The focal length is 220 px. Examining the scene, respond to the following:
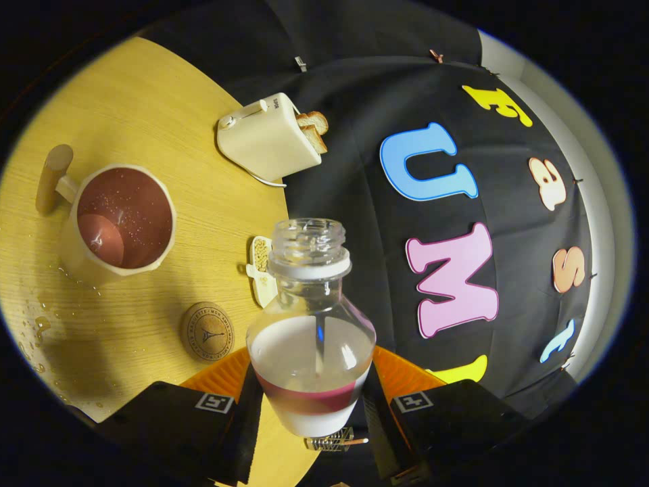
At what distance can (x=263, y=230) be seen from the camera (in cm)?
49.3

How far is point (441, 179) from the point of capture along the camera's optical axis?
628 mm

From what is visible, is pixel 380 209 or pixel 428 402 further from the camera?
pixel 380 209

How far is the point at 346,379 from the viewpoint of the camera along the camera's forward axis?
0.264 ft

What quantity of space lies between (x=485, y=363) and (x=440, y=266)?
0.51 metres

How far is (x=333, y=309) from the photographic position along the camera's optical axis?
0.293 feet

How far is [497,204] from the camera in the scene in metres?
0.58

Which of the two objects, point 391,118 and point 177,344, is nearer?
point 177,344

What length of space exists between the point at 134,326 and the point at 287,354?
187 mm

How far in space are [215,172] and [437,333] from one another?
0.80 m

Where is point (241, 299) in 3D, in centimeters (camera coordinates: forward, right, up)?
(33.3, -13.5, -10.4)

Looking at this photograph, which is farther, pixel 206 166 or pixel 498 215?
pixel 498 215

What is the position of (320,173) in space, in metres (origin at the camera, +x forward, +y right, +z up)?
(0.711, -0.013, 0.270)

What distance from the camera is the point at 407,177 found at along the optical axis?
2.138 ft

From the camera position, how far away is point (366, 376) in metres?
0.09

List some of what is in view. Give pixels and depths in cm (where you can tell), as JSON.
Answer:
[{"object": "table", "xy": [148, 101]}, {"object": "little reddish juice", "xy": [310, 399], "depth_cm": 7.9}]

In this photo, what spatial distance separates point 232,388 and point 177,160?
0.37 meters

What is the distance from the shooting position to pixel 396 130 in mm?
667
